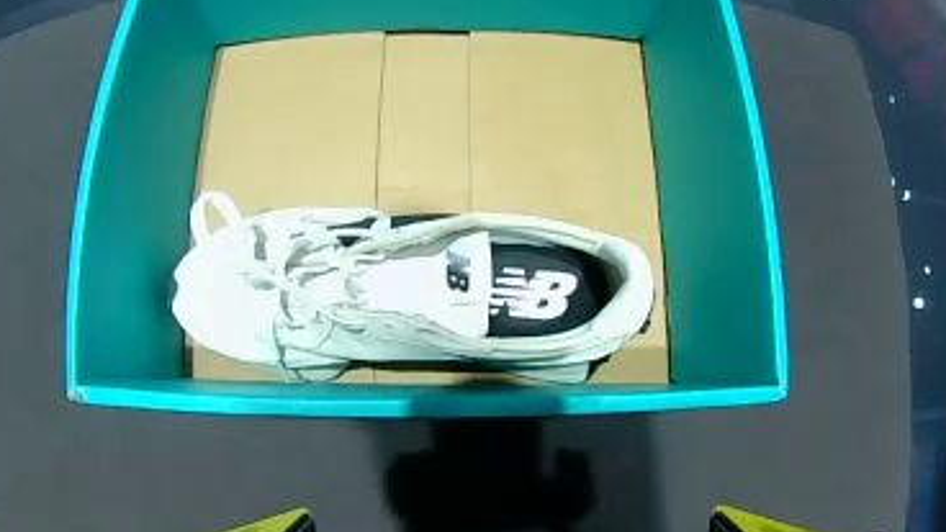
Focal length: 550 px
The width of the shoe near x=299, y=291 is 0.074 metres.
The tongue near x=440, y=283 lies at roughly 0.270 metres from the camera.
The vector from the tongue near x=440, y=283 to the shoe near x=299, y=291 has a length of 0.074 metres.
